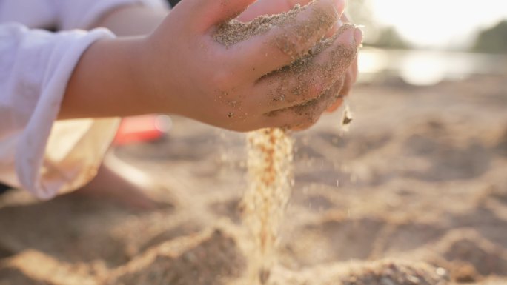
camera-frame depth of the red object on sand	780 millimeters.
